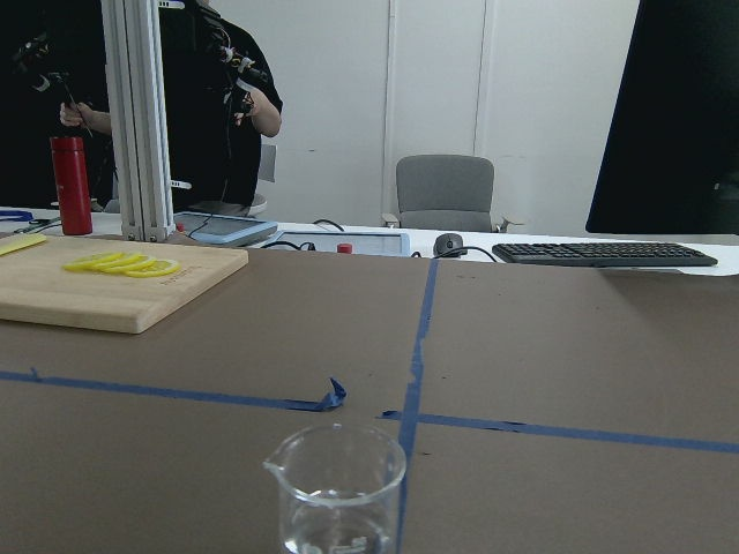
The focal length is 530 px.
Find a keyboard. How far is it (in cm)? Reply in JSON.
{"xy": [591, 254], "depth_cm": 111.0}
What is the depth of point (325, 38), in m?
2.442
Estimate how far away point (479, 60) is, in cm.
239.8
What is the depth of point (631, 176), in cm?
71.8
